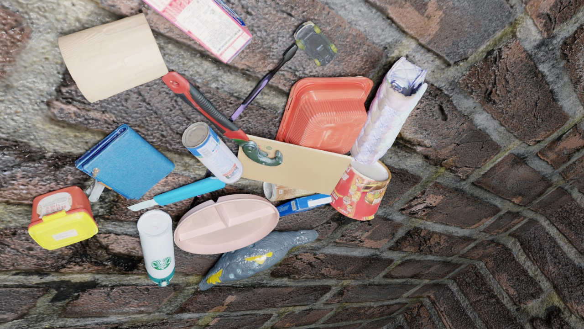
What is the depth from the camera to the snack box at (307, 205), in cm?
97.9
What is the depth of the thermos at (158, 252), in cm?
91.0
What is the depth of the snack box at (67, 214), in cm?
70.2
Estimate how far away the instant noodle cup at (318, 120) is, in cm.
79.7
